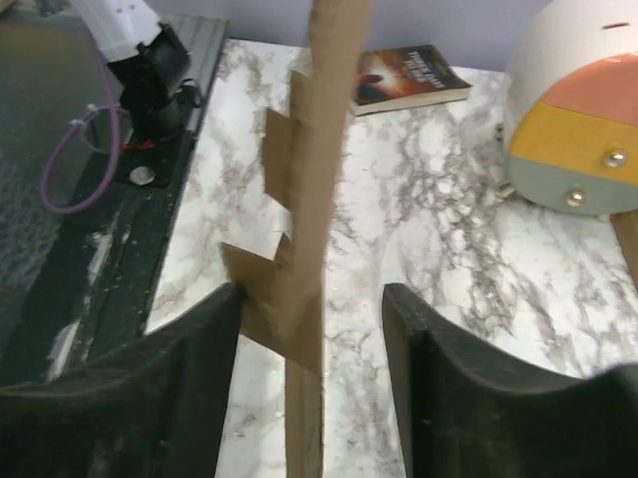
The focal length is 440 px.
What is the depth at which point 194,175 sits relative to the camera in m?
0.596

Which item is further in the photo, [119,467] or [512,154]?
[512,154]

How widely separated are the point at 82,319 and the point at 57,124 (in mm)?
309

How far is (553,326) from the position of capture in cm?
52.1

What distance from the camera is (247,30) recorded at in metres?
0.801

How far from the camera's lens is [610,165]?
0.509 m

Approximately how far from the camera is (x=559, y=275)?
562 millimetres

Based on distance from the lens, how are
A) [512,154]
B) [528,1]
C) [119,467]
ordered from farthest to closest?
[528,1]
[512,154]
[119,467]

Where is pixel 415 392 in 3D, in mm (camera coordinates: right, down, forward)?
(23, 36, 103)

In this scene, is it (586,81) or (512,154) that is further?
(512,154)

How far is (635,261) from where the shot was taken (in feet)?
1.859

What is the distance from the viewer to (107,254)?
1.704ft

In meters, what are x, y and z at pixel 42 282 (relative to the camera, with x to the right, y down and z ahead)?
(-0.309, 0.048, 0.493)

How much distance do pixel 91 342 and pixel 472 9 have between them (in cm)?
76.7

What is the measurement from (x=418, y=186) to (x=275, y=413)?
0.359 metres

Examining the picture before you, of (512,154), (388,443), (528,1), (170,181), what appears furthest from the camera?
(528,1)

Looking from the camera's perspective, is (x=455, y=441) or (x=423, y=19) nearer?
(x=455, y=441)

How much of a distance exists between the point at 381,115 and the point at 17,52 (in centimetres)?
58.2

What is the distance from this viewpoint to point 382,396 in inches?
18.12

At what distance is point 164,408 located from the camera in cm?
8.1

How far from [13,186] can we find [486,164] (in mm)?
651

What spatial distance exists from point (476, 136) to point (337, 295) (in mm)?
366

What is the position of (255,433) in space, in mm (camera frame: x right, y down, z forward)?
(-62, 191, 431)
